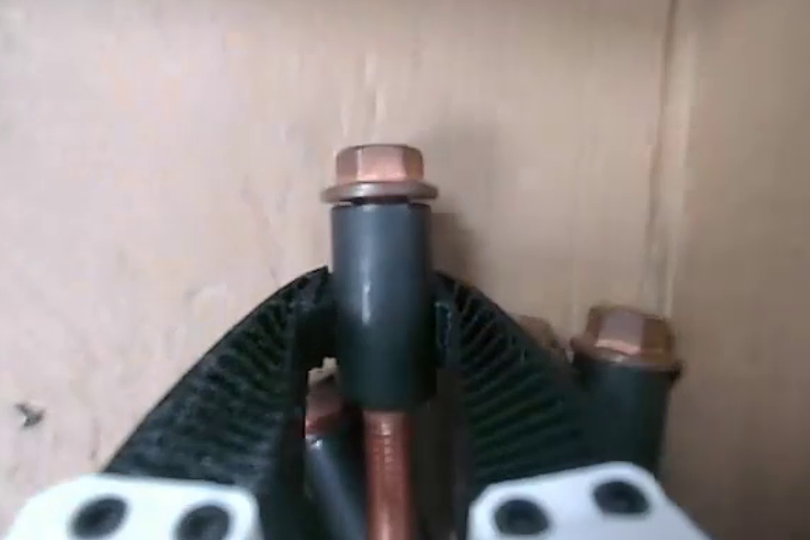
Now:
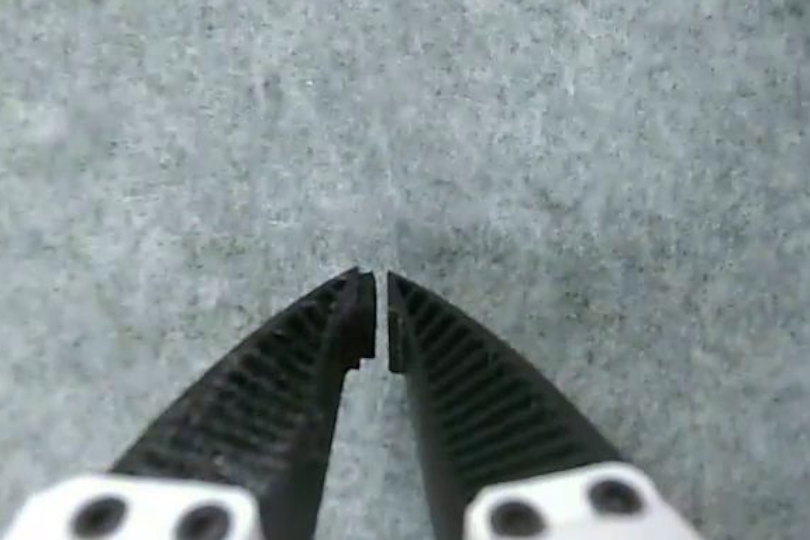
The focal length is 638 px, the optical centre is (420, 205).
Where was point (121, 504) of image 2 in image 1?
on the gripper
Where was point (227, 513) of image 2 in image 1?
on the gripper
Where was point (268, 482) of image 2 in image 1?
on the gripper
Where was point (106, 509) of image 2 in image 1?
on the gripper
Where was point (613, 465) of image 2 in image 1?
on the gripper
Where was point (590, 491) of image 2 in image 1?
on the gripper
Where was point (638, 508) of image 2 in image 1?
on the gripper
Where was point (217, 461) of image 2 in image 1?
on the gripper
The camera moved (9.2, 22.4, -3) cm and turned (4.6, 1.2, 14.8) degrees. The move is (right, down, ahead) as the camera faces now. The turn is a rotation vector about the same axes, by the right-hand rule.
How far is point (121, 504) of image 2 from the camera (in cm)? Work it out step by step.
Match in image 1: it moves with the camera, so can't triangulate
Depth ≈ 7.7 cm
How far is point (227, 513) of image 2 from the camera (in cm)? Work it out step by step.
Match in image 1: it moves with the camera, so can't triangulate
Depth ≈ 7.6 cm
